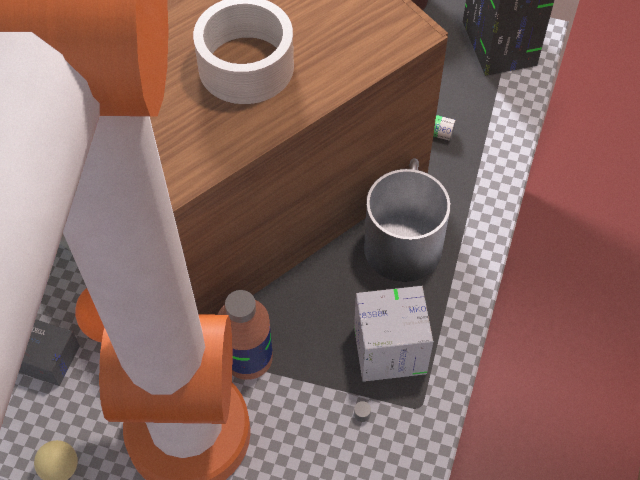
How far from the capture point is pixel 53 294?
1.195 m

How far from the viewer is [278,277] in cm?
120.4

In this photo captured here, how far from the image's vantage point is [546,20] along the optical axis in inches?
50.77

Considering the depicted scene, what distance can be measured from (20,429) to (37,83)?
696 millimetres

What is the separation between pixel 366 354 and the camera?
3.539 ft

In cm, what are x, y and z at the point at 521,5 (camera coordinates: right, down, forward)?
(23.9, -27.8, 125.5)

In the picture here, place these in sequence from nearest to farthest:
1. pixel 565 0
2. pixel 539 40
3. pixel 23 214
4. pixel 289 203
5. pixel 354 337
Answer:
1. pixel 23 214
2. pixel 289 203
3. pixel 354 337
4. pixel 539 40
5. pixel 565 0

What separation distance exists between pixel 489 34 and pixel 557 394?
0.841 m

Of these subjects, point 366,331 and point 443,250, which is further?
point 443,250

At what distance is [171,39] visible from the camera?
1066mm

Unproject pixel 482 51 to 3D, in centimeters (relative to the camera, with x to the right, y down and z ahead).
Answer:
(20.6, -23.9, 134.4)

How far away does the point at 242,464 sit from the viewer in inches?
42.98

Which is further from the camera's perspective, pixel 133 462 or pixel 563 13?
pixel 563 13

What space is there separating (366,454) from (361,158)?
311mm

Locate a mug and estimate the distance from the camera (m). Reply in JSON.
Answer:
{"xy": [406, 215], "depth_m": 1.242}

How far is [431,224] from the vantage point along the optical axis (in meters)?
1.229

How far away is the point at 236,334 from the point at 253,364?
0.207 feet

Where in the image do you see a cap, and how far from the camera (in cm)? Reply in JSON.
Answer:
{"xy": [362, 411], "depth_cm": 110.6}

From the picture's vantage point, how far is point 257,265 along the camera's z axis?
114.8 cm
